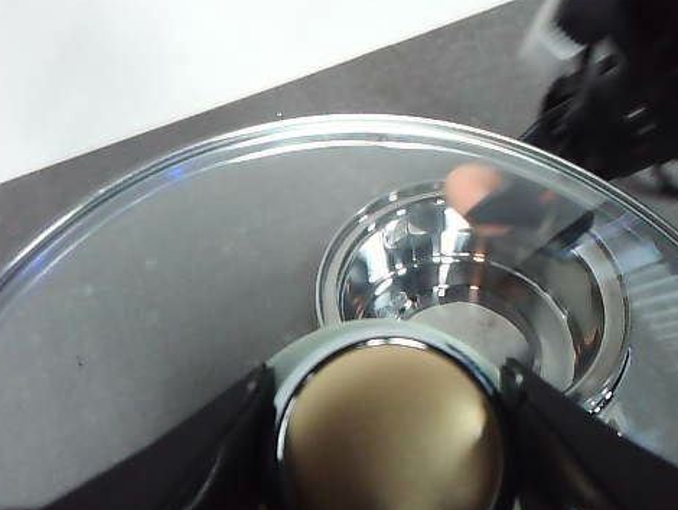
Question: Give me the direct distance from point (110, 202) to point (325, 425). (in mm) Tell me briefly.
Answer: Somewhere around 135 millimeters.

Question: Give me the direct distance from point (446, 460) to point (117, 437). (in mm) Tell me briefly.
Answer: Somewhere around 541 millimeters.

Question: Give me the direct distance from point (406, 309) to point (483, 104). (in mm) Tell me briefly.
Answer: Somewhere around 388 millimeters.

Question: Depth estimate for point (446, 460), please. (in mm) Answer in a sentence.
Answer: The camera is 105 millimeters from point (446, 460).

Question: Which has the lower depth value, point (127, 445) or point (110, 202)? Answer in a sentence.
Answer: Point (110, 202) is closer to the camera.

